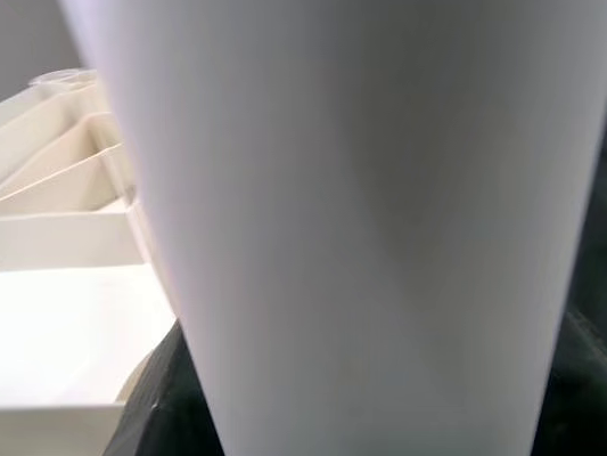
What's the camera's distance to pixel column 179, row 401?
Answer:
6.2 cm
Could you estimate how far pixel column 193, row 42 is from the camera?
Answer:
4.6 cm
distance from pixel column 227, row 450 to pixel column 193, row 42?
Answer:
5.4 cm
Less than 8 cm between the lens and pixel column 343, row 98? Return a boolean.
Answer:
True
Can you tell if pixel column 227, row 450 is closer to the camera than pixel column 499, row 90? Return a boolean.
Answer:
False
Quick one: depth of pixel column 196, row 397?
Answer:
6.4 cm
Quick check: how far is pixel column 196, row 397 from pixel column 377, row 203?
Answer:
3.7 cm
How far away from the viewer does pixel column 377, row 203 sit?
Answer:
5.1 cm
